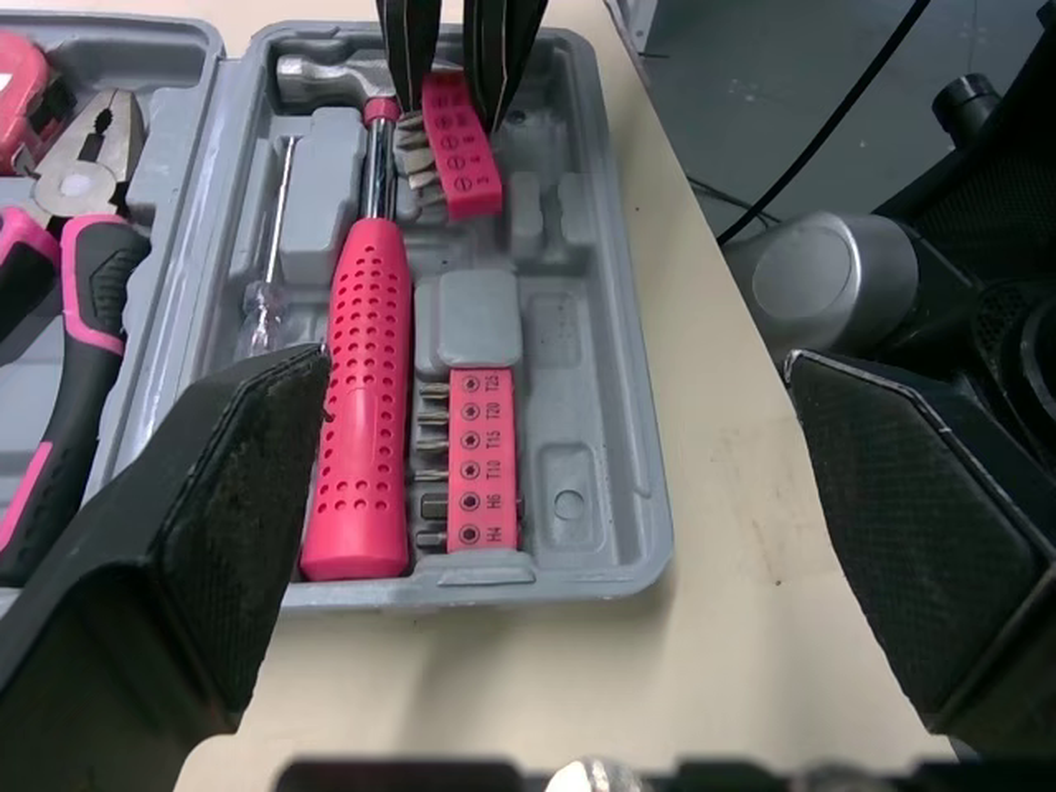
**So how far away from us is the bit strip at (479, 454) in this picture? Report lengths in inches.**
6.1 in

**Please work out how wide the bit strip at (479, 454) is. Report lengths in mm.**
16 mm

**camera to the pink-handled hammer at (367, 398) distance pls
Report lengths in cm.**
15.6 cm

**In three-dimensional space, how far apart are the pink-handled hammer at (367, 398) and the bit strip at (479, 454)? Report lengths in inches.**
1.2 in

